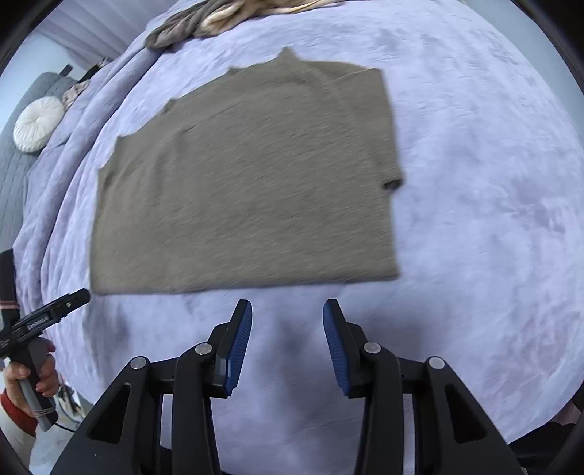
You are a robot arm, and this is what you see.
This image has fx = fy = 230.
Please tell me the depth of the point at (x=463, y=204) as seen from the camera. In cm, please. 14.8 cm from the camera.
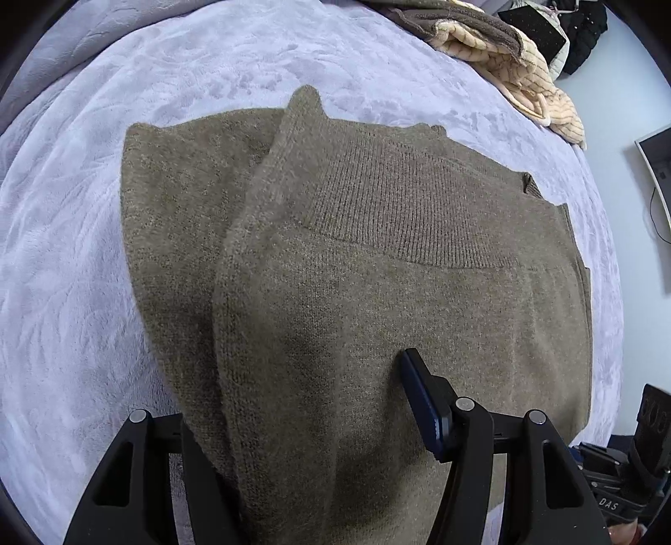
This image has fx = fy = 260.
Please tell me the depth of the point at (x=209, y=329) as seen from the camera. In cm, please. 9.0 cm from the camera.
